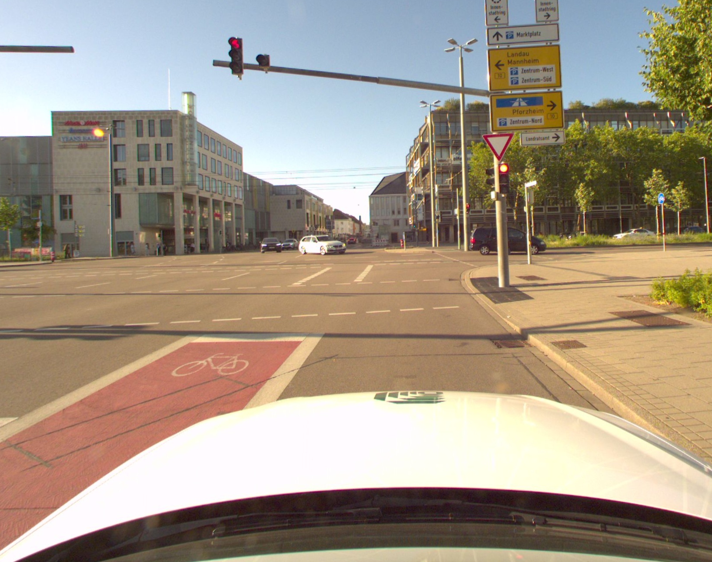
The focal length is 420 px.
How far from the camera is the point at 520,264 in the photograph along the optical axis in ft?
56.9

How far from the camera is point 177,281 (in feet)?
52.3

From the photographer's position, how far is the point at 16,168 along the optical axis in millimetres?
64564

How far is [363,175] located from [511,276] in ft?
83.2

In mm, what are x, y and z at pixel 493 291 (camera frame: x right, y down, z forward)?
(3482, 253, 10306)

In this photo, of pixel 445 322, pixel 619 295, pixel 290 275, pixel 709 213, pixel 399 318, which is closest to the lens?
pixel 445 322

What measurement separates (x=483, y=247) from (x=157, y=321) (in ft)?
66.2

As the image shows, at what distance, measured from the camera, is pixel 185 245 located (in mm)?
79264

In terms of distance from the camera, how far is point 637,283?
9.65 metres

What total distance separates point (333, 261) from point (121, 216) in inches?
2068

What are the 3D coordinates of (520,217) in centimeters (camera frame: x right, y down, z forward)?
(2673, -995, 6453)

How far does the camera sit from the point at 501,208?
6336 centimetres

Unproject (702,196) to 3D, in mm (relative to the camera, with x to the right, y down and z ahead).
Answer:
(49044, -11472, 53521)

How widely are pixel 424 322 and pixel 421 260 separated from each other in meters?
15.1

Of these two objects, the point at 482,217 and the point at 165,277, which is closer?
the point at 165,277

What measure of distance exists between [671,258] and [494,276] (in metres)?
9.13

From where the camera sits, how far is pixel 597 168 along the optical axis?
49.1 m

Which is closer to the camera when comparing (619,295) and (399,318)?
(399,318)

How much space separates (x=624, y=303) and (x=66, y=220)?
7460 cm

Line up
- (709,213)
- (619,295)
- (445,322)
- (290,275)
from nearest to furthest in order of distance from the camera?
(445,322)
(619,295)
(290,275)
(709,213)

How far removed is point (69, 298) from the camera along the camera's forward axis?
1194 cm

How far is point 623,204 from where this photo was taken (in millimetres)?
62638
